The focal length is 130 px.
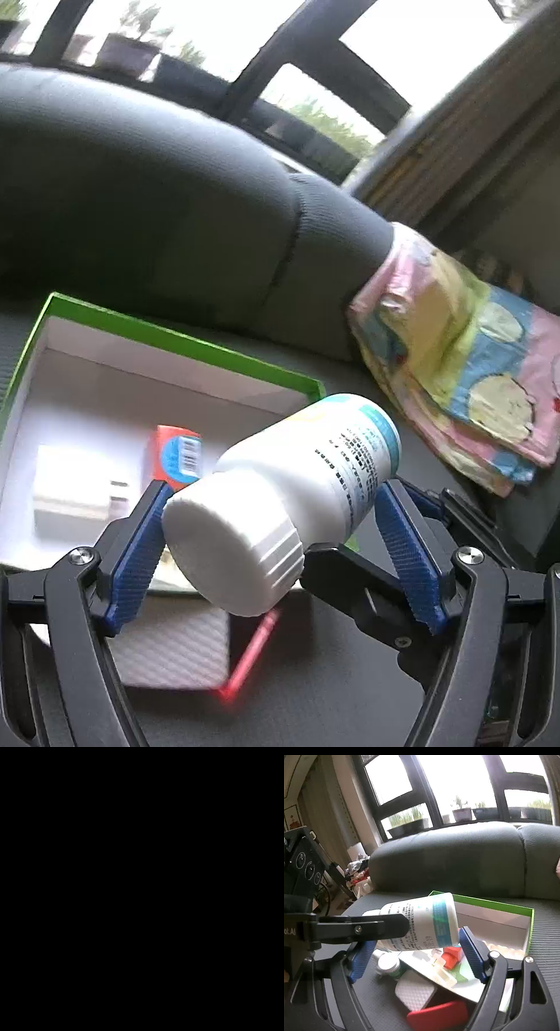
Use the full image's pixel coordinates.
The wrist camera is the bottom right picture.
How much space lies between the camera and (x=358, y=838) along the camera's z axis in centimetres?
135.6

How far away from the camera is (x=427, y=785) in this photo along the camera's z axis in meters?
0.827

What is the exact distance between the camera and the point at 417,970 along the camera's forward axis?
7.64 inches

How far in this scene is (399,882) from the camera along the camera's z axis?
62.0cm

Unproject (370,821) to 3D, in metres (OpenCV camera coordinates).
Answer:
(-0.565, -0.800, 1.213)

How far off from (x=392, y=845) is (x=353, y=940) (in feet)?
2.161

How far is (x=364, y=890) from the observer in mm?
769

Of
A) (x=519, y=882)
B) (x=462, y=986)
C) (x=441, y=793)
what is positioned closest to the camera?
(x=462, y=986)

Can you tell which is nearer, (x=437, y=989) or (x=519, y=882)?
(x=437, y=989)

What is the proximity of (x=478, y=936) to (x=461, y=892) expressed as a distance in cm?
22.6

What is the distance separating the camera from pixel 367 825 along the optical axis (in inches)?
47.91

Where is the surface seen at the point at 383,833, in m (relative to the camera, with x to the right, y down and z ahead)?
(-0.445, -0.688, 1.357)

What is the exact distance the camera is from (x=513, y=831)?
1.116 feet

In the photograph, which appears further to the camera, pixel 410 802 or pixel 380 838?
pixel 380 838

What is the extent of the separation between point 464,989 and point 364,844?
5.344ft

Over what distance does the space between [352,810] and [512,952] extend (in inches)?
67.49

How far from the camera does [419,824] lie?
116.7 centimetres
